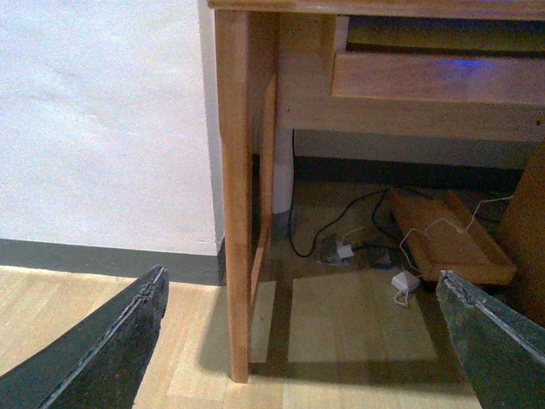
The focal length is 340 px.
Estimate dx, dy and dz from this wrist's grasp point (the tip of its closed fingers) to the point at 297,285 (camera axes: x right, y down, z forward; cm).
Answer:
(6.4, 19.7, 87.3)

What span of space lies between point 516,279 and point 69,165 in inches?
46.47

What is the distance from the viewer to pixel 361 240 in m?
1.159

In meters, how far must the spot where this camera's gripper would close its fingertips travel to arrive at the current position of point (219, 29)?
0.348

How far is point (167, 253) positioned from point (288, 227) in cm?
40.2

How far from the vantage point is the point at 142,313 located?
3.28 inches

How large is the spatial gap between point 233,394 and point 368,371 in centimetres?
30.1

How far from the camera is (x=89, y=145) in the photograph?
0.771 meters

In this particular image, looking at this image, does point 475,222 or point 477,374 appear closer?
point 477,374

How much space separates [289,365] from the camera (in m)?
0.770

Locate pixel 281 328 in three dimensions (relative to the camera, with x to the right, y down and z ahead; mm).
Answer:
(23, 299, 852)

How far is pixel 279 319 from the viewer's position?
874mm

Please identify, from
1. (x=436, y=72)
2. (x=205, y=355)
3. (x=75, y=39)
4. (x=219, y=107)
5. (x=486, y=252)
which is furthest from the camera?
(x=486, y=252)

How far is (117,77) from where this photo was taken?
2.242 ft

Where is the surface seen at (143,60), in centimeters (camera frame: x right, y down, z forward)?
(-25.2, -29.2, 66.1)

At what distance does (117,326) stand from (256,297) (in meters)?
0.862

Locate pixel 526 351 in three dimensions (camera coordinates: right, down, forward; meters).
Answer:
(0.053, 0.030, 0.070)

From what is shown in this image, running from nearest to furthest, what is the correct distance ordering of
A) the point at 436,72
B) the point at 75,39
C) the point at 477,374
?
1. the point at 477,374
2. the point at 436,72
3. the point at 75,39

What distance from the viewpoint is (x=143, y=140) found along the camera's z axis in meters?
0.753

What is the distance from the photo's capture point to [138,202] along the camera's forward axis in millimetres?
844

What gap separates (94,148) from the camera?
77.4cm

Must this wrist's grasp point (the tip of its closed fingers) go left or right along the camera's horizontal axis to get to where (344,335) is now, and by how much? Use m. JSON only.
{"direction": "right", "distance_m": 0.170}

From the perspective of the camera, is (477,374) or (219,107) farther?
(219,107)

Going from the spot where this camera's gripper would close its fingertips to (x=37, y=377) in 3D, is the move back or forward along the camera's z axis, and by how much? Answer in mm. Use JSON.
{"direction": "back", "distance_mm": 42}

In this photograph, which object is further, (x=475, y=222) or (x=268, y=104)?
(x=475, y=222)

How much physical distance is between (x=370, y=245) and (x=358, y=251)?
54mm

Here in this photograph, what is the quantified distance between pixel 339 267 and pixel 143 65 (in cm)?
75.2
